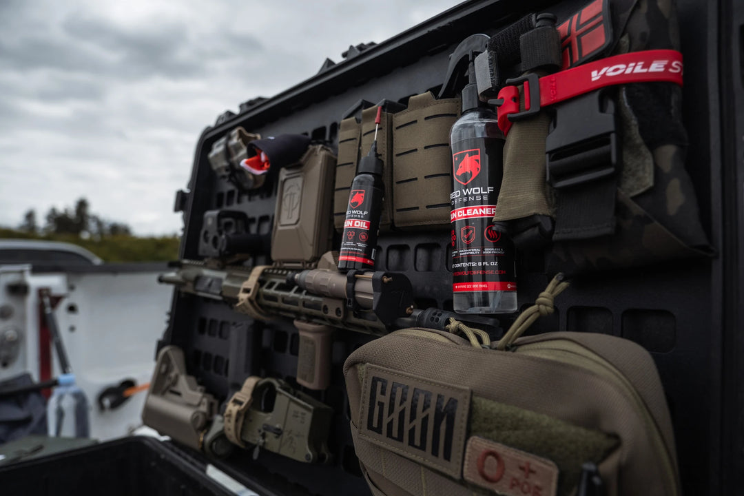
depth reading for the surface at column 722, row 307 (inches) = 12.6
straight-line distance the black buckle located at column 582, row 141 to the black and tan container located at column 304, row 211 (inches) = 12.8
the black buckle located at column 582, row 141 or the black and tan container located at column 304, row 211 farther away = black and tan container
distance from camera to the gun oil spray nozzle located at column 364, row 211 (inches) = 18.8
